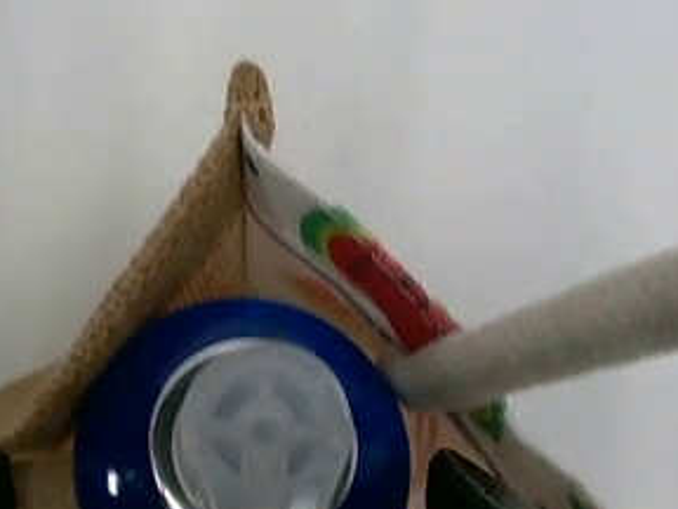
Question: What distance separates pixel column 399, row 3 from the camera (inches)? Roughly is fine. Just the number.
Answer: 13

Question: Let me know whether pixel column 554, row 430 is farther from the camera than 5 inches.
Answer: Yep

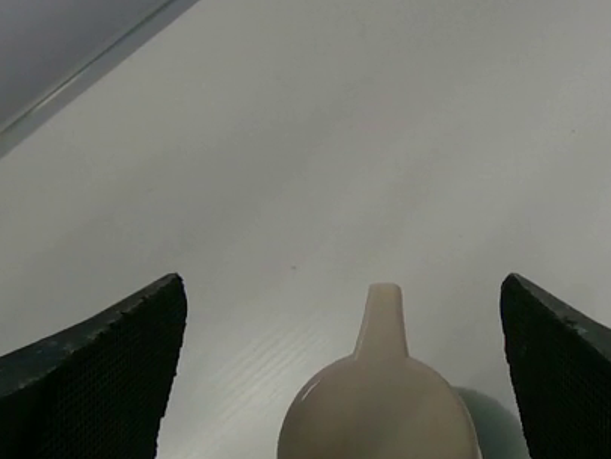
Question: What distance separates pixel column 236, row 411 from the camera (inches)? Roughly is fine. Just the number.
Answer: 14

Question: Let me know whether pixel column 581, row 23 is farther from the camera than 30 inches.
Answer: Nope

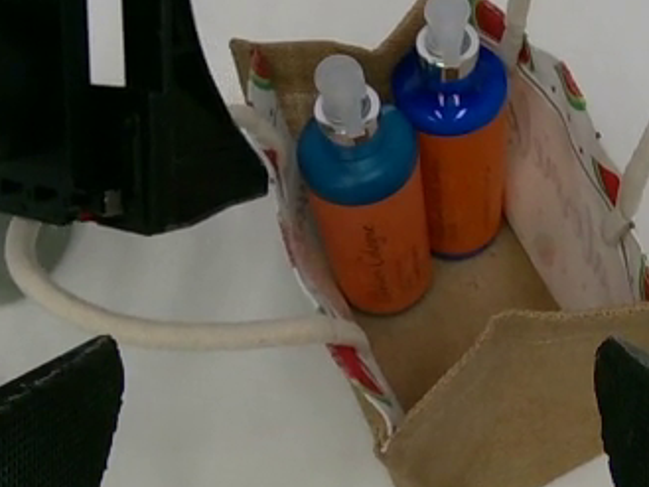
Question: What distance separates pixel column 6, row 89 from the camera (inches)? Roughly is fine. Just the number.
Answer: 10

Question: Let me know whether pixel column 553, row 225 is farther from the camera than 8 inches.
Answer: Yep

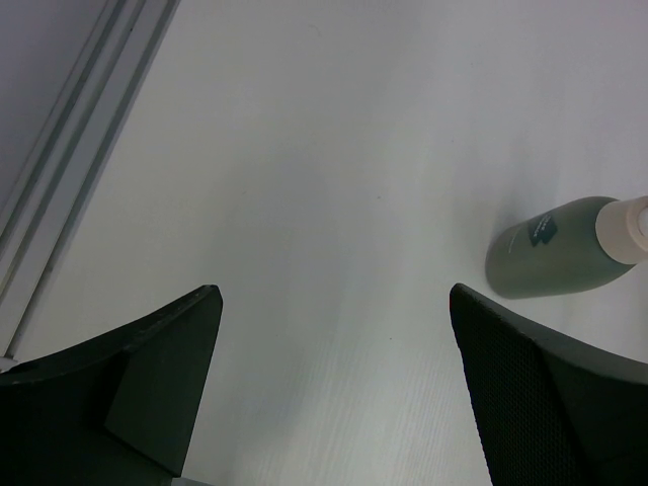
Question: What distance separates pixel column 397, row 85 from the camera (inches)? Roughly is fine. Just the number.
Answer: 18

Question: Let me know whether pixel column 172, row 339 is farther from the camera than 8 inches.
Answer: Nope

